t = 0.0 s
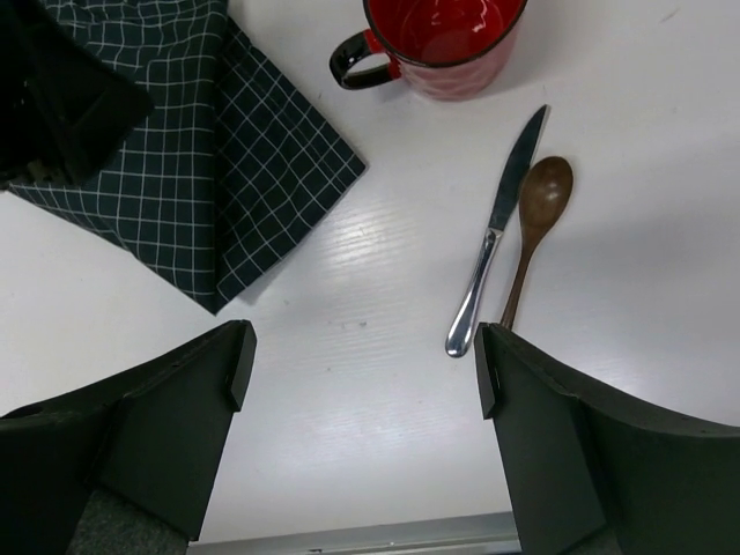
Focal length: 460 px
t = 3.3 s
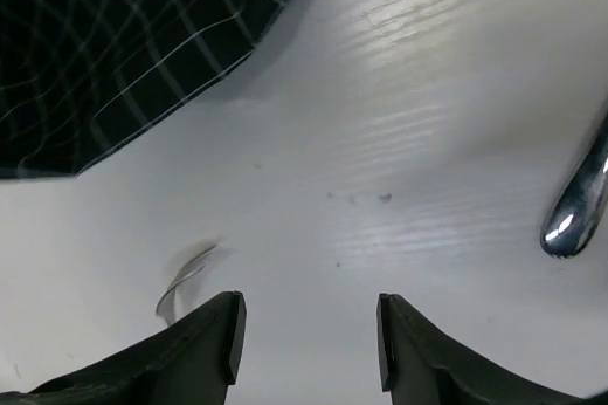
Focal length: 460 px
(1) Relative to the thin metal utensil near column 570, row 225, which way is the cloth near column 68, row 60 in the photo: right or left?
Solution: left
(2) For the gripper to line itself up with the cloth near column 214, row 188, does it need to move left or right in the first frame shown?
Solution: left
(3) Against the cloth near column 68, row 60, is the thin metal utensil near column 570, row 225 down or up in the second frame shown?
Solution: down
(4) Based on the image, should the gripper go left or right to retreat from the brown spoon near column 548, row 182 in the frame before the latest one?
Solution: left
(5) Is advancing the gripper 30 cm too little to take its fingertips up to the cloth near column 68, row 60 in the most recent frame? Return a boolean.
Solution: false
